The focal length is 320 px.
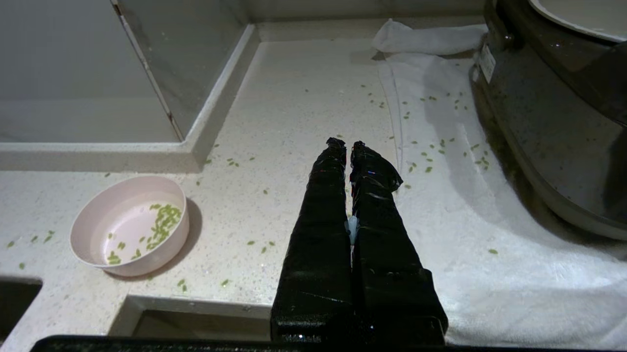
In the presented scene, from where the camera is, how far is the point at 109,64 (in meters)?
0.34

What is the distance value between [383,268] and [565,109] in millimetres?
298

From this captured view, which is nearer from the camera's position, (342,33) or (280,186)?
(280,186)

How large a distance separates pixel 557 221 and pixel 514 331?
5.55 inches

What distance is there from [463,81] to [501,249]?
324 millimetres

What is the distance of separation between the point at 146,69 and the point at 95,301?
251 millimetres

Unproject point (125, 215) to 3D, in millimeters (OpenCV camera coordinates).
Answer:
(-227, 43, 379)

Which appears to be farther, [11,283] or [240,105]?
[240,105]

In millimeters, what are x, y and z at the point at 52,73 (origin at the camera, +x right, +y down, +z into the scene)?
(-298, -120, 357)

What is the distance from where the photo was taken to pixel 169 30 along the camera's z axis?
0.39 m

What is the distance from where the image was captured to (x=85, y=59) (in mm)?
342

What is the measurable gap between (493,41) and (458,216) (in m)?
0.23

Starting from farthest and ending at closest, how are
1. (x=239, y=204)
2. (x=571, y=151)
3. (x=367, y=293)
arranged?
(x=239, y=204) → (x=571, y=151) → (x=367, y=293)

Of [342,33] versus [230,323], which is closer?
[230,323]

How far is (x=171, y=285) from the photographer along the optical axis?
0.33 meters

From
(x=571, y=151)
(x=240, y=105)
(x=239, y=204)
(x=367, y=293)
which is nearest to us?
(x=367, y=293)

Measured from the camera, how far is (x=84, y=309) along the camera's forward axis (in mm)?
317

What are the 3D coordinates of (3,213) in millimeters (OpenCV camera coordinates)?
(-402, 45, 406)

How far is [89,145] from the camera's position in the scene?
1.409ft

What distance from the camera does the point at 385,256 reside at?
0.269 feet

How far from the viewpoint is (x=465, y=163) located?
1.357ft

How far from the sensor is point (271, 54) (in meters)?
0.67

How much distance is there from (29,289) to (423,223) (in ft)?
1.47
